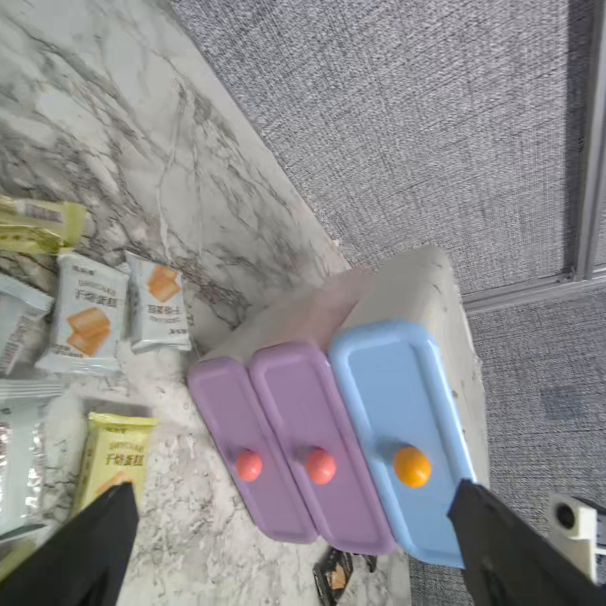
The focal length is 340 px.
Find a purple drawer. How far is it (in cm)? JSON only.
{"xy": [291, 371], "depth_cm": 25.7}
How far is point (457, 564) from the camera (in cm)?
25.9
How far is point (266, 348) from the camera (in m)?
0.27
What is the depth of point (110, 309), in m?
0.26
